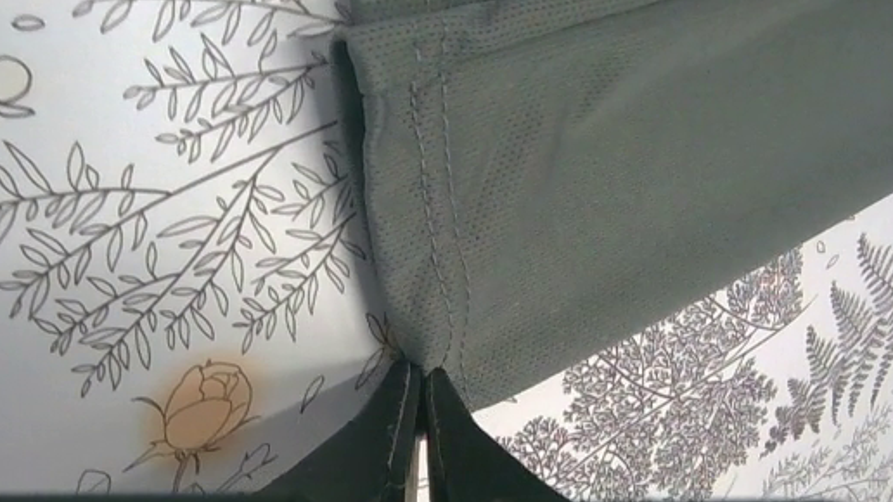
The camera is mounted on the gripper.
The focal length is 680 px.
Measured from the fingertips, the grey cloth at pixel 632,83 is 83 millimetres away.
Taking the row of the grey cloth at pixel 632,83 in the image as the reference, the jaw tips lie below it.
